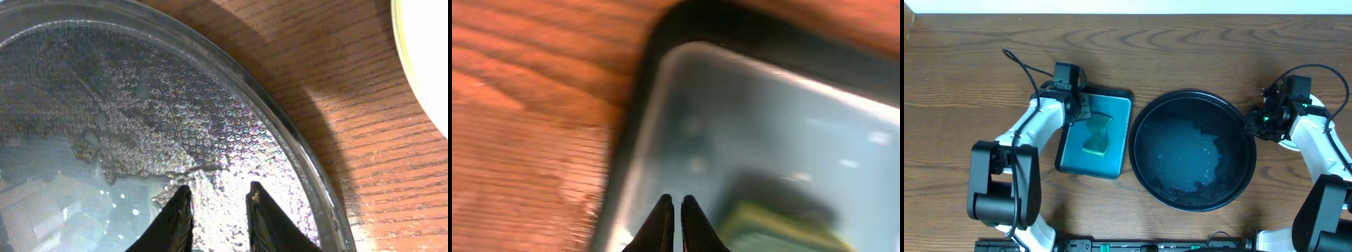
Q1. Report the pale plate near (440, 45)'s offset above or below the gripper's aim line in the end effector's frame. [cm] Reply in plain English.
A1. To bring the jaws onto the pale plate near (440, 45) vertically in the wrist view, the gripper should travel 5 centimetres up.

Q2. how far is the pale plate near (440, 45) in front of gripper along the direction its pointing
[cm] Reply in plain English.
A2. The approach depth from the fingertips to the pale plate near (440, 45) is about 3 centimetres.

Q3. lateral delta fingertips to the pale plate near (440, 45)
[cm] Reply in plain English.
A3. For the fingers to line up with the pale plate near (440, 45), the hand should shift 9 centimetres right.

